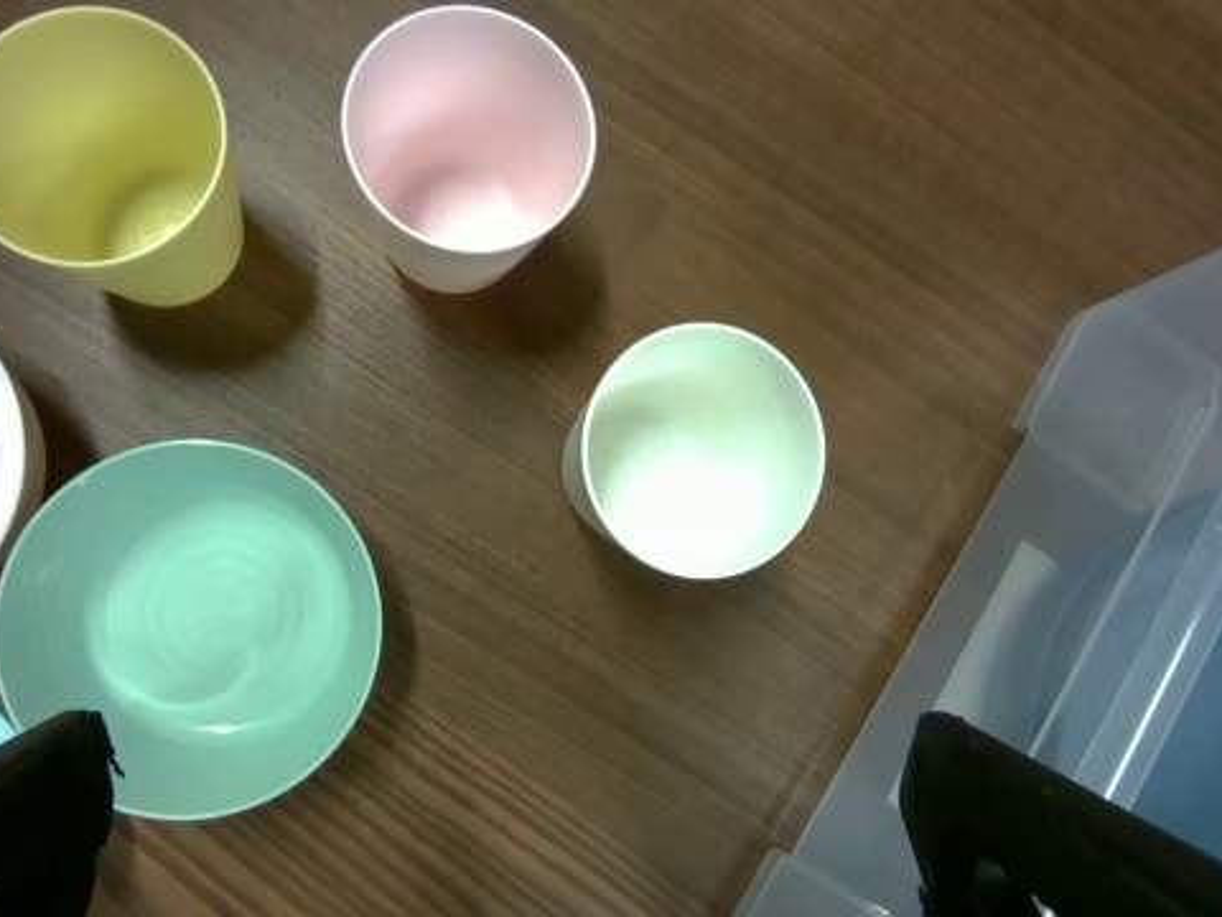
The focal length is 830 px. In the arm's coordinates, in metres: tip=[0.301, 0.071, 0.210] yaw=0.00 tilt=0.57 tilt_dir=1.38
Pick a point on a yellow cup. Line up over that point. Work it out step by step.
Yellow cup: at (90, 166)
Spot straight below the gripper: (435, 606)
Gap right in the picture ≈ -0.126 m
Gap up in the picture ≈ 0.156 m
Picture right, in the arm's axes = (cos(yaw), sin(yaw)) = (cos(0.00), sin(0.00)) = (1.000, 0.000)
Picture up, in the arm's axes = (-sin(yaw), cos(yaw)) = (0.000, 1.000)
Move = gap right × picture right + gap up × picture up = -0.126 × (1.000, 0.000) + 0.156 × (0.000, 1.000) = (-0.126, 0.156) m
New position = tip + move = (0.301, 0.071) + (-0.126, 0.156) = (0.175, 0.227) m
Length of the move = √((-0.126)² + 0.156²) = 0.201 m
Lined up before moving (within 0.02 m)? 0.201 ≥ 0.02, so no
